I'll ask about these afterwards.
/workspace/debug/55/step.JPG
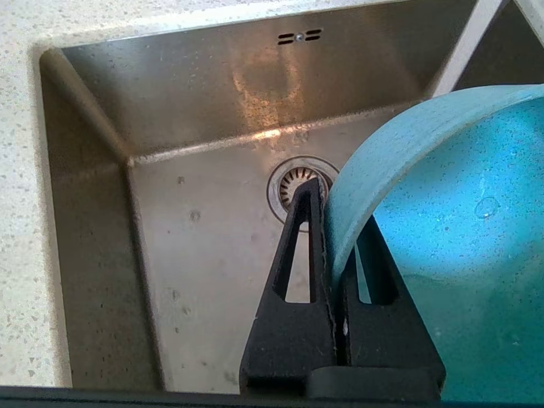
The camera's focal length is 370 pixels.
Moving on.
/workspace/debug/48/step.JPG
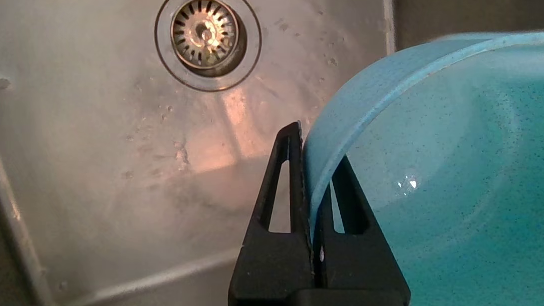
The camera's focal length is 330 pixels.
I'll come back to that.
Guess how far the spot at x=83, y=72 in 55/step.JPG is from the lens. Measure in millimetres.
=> 348
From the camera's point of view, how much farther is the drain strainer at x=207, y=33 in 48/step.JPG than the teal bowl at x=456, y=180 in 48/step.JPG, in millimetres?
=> 177
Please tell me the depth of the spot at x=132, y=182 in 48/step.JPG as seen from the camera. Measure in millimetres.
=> 337
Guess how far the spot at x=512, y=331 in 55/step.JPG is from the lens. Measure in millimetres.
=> 142
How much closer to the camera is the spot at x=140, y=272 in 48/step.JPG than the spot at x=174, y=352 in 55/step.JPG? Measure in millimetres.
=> 61
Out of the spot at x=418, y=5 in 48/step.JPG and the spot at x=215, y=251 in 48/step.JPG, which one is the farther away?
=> spot at x=215, y=251 in 48/step.JPG
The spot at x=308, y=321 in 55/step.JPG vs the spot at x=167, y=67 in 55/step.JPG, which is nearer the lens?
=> spot at x=308, y=321 in 55/step.JPG
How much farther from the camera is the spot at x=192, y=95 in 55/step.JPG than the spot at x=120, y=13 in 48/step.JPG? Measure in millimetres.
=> 99
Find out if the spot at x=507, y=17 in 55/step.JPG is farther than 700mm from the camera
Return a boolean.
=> false
